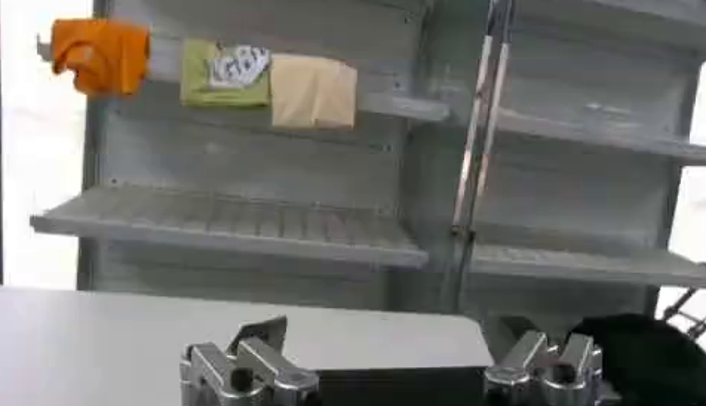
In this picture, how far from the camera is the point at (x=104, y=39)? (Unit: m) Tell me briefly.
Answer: Roughly 1.05 metres.
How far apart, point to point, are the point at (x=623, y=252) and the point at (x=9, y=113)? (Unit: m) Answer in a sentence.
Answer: My estimate is 2.01 metres.
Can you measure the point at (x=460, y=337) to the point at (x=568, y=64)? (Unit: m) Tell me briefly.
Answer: Looks like 1.30 metres.
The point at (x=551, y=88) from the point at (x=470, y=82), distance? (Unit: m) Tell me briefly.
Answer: Approximately 0.65 metres.
